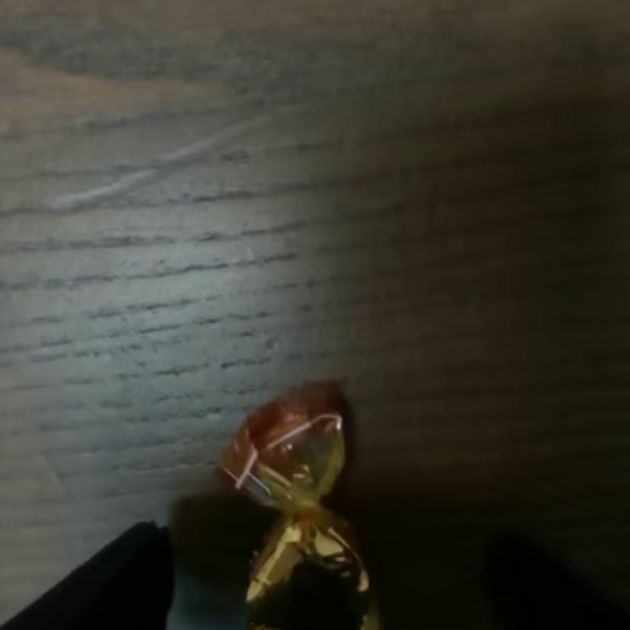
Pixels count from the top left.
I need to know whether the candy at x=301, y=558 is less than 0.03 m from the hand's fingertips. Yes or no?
Yes
